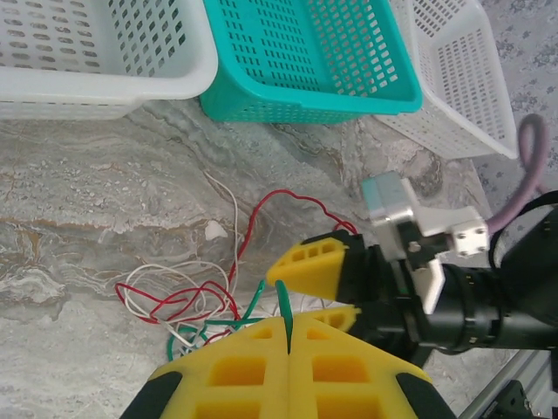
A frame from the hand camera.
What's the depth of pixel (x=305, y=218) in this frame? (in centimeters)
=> approximately 37.6 centimeters
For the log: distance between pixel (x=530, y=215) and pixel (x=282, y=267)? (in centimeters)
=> approximately 64.0 centimeters
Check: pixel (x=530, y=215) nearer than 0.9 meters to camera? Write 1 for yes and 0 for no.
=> 1
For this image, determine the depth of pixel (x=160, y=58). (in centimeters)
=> approximately 25.3 centimeters
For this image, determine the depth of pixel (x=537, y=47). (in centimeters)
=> approximately 62.9 centimeters
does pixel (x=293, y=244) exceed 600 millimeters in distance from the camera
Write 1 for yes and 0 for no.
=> 0
